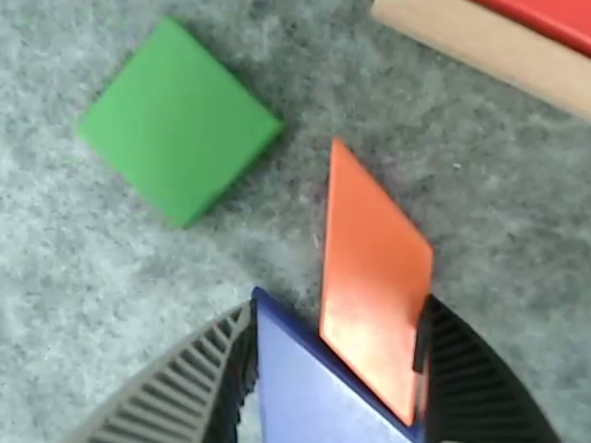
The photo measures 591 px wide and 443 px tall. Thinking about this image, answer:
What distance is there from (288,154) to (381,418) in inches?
2.68

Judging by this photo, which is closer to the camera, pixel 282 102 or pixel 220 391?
pixel 220 391

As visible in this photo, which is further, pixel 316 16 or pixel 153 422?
pixel 316 16

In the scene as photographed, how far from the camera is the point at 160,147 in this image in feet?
0.398

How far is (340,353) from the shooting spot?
12.7 centimetres

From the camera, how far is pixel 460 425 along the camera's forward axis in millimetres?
82

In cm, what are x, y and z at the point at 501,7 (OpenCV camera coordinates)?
(4.1, -4.2, 10.4)

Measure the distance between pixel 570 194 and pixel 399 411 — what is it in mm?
65

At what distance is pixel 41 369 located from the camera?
154 mm

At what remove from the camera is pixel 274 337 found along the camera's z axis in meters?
0.128

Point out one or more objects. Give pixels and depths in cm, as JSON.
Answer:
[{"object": "orange parallelogram", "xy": [374, 283], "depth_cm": 12.3}]

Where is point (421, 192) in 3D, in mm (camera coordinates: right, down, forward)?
(30, -7, 125)

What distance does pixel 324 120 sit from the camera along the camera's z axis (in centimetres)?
12.3

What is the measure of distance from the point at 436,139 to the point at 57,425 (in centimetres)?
13.7

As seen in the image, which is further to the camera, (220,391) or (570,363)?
(570,363)

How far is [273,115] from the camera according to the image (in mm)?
120

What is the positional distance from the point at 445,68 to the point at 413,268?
46mm

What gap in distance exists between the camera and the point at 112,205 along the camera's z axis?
5.37 inches
